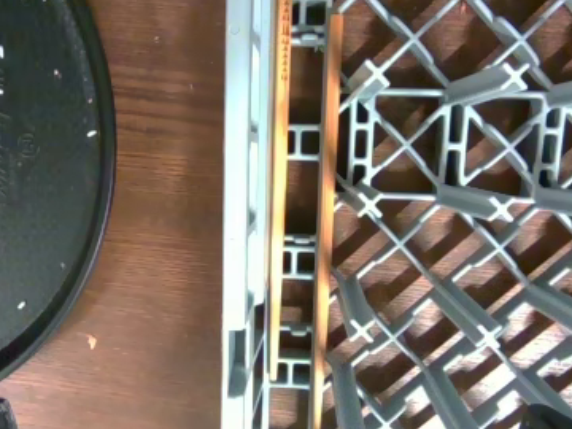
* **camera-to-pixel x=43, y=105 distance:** 303 mm
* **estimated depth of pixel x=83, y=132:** 304 mm
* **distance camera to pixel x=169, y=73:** 303 mm
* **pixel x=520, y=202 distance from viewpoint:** 291 mm
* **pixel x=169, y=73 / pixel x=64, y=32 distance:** 65 mm
